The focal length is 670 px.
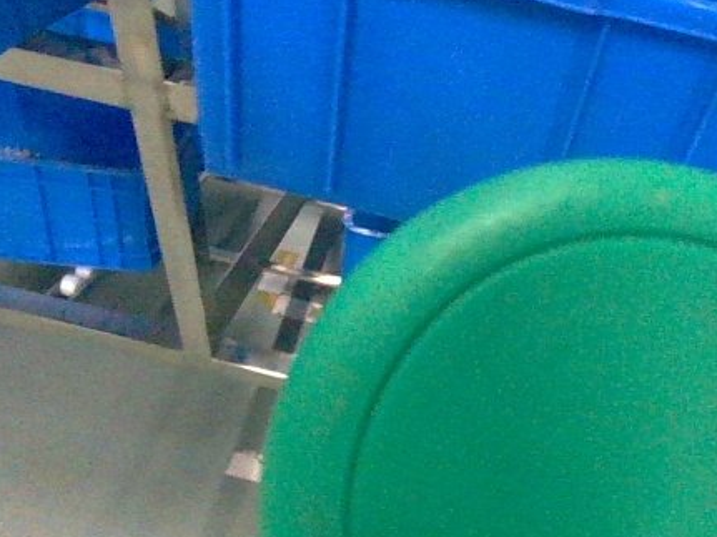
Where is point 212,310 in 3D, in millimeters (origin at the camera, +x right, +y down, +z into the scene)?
(-184, 54, 866)

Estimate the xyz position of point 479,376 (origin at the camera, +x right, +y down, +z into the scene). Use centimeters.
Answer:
(2.3, 2.1, 12.5)

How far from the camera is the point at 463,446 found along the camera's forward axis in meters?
0.128

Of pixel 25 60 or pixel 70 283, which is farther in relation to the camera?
pixel 70 283

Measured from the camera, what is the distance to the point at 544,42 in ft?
1.144

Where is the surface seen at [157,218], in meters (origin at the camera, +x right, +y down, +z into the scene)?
(-0.209, -0.052, 0.723)

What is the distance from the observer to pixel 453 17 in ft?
1.161

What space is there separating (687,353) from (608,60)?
0.268 m

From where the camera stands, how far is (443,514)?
129mm

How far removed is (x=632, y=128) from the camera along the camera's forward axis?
14.38 inches

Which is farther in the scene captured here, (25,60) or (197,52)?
(25,60)

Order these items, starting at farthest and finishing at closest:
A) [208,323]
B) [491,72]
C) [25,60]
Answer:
1. [208,323]
2. [25,60]
3. [491,72]

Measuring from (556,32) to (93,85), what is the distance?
43.0 cm

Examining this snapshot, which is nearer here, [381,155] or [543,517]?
[543,517]

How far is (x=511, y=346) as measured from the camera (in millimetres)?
124

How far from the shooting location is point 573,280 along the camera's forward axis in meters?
0.122

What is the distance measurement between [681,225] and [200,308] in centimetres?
74.7

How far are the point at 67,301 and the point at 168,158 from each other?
40.3 cm

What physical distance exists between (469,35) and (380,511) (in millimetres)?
292

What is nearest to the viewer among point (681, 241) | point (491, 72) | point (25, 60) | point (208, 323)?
point (681, 241)

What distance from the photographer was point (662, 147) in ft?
1.203

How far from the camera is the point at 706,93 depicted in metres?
0.345

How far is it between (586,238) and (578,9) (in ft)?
0.816
